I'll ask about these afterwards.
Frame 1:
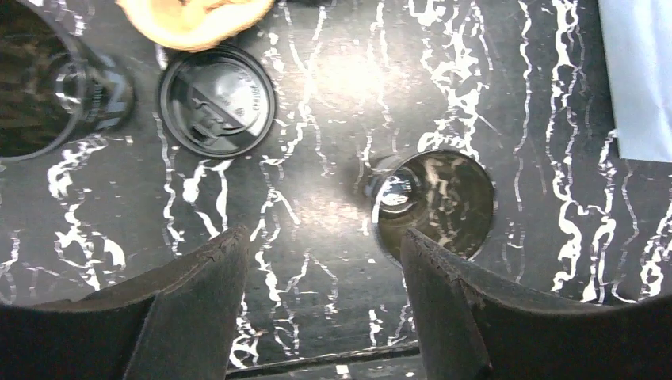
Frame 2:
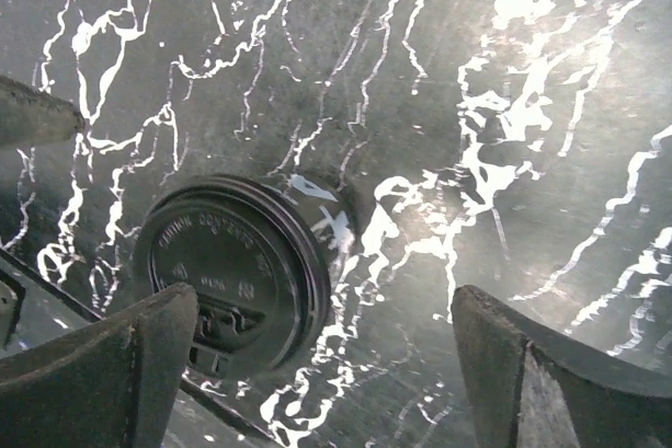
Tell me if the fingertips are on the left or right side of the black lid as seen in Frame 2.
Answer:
Right.
